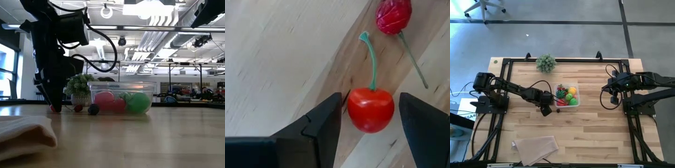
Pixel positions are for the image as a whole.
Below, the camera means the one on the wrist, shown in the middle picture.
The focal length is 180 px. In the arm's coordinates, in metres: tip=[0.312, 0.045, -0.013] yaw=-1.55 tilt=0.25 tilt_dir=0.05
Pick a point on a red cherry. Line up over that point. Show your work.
Red cherry: at (370, 109)
Going straight down, the gripper lands at: (374, 102)
Gap right in the image ≈ -0.003 m
Gap up in the image ≈ -0.001 m
Image right, in the arm's axes = (cos(yaw), sin(yaw)) = (cos(-1.55), sin(-1.55)) = (0.021, -1.000)
Image up, in the arm's axes = (-sin(yaw), cos(yaw)) = (1.000, 0.021)
Move = gap right × image right + gap up × image up = -0.003 × (0.021, -1.000) + (-0.001) × (1.000, 0.021) = (-0.001, 0.003) m
New position = tip + move = (0.312, 0.045) + (-0.001, 0.003) = (0.311, 0.048) m
Distance to move = √((-0.001)² + 0.003²) = 0.003 m
Lined up already (within 0.02 m)? 0.003 < 0.02, so yes
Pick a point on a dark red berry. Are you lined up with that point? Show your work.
Dark red berry: at (394, 10)
Going straight down, the gripper lands at: (374, 102)
Gap right in the image ≈ 0.008 m
Gap up in the image ≈ 0.050 m
Image right, in the arm's axes = (cos(yaw), sin(yaw)) = (cos(-1.55), sin(-1.55)) = (0.021, -1.000)
Image up, in the arm's axes = (-sin(yaw), cos(yaw)) = (1.000, 0.021)
Move = gap right × image right + gap up × image up = 0.008 × (0.021, -1.000) + 0.050 × (1.000, 0.021) = (0.050, -0.007) m
New position = tip + move = (0.312, 0.045) + (0.050, -0.007) = (0.362, 0.038) m
Distance to move = √(0.050² + (-0.007)²) = 0.050 m
Lined up (within 0.02 m)? 0.050 ≥ 0.02, so no
